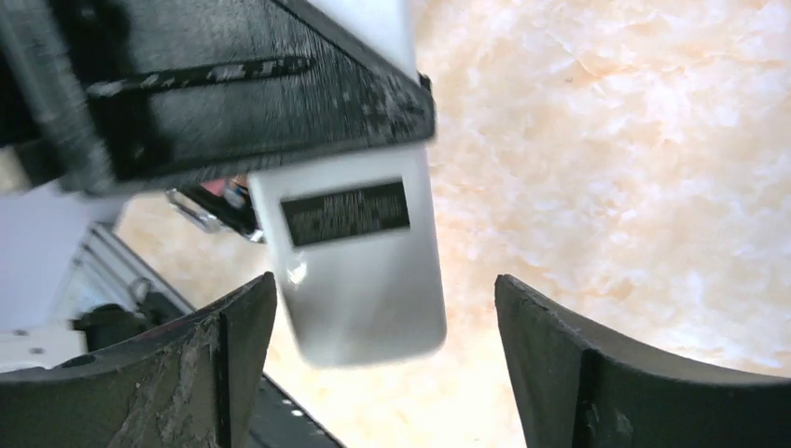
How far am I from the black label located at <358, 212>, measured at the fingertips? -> Approximately 38 mm.
